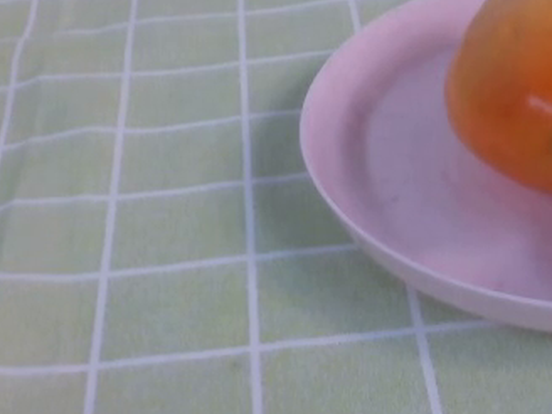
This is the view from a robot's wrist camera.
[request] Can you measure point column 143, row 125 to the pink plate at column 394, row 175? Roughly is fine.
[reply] 10 cm
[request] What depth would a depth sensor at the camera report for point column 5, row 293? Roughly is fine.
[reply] 33 cm
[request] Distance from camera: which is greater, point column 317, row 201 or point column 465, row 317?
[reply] point column 317, row 201
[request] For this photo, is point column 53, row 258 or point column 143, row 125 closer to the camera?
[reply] point column 53, row 258
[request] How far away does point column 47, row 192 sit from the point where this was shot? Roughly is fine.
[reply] 37 cm
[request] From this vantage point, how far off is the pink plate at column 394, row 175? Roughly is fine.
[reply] 34 cm
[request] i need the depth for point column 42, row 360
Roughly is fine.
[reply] 30 cm
